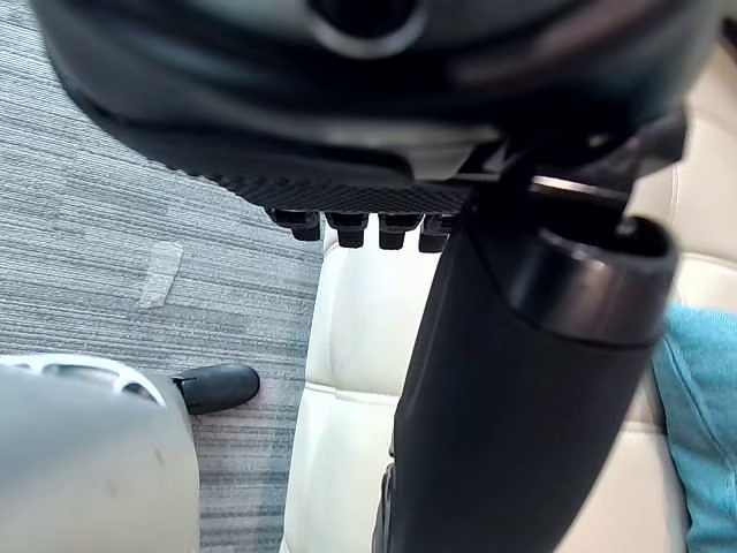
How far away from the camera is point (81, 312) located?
0.515 m

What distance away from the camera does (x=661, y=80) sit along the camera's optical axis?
40mm

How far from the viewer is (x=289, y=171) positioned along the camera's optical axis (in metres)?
0.055

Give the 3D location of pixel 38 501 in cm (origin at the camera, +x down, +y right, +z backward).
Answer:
(9.8, -16.4, -15.9)

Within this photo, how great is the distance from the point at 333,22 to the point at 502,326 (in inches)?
1.63

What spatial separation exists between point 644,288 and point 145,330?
0.641m

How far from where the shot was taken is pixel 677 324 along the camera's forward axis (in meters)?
0.281

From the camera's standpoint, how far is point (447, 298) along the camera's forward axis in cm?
5.6

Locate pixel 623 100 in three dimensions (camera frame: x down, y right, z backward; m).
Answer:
(-0.024, 0.030, -0.042)

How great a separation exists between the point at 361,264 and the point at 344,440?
0.140 meters

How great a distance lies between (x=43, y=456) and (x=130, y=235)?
47.5cm

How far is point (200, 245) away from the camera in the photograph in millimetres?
573

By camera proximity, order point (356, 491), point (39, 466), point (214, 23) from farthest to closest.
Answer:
point (356, 491), point (39, 466), point (214, 23)

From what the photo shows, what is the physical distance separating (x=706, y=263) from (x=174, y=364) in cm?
71.0

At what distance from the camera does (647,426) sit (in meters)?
0.296

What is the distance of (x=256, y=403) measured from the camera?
0.573 m

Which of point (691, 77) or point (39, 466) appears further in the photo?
point (39, 466)

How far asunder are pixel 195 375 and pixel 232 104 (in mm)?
563

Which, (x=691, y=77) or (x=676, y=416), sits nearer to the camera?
(x=691, y=77)

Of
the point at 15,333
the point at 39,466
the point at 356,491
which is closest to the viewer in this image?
the point at 39,466

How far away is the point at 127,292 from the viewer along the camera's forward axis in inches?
21.10

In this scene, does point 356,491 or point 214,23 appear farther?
point 356,491

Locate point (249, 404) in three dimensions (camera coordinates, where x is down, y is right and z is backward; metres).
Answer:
(0.181, -0.221, -0.570)
